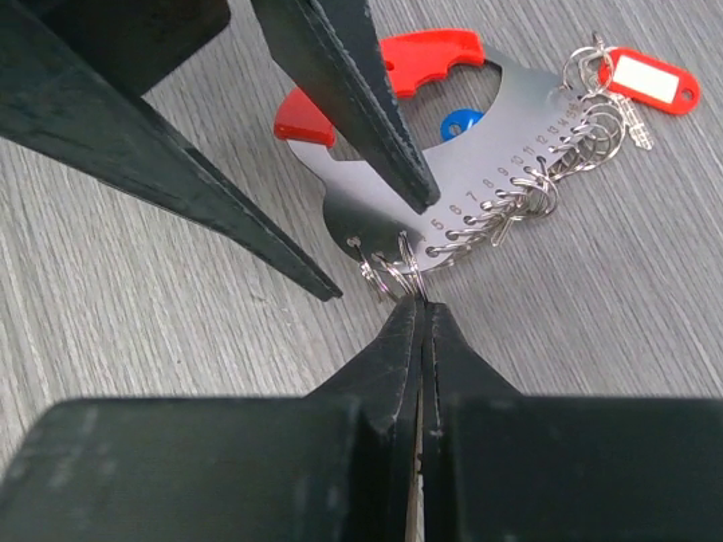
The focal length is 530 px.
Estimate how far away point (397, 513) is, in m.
0.06
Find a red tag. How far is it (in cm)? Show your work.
Position in the image: (648, 79)
Endpoints: (614, 67), (697, 99)
Apparent size = sqrt((697 - 614)**2 + (99 - 67)**2) = 89 px
Real size ~ 4.3 cm
Depth = focal length * real size / apparent size = 530 * 4.3 / 89 = 25.6 cm
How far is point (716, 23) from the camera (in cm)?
25.9
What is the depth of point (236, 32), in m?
0.24
